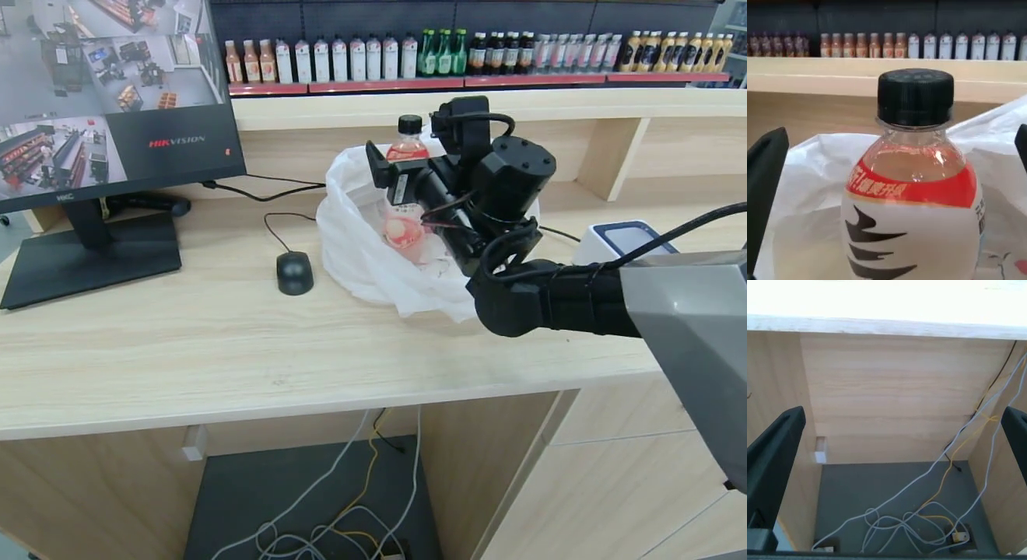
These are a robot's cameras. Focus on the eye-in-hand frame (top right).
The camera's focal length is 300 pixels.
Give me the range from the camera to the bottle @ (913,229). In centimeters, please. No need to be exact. 11 cm.
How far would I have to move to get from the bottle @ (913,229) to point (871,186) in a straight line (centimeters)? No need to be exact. 2 cm.
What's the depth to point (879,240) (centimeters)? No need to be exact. 11 cm.
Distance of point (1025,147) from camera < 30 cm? Yes.
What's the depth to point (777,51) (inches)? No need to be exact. 71 in.
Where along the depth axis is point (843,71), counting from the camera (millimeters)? 300 mm.
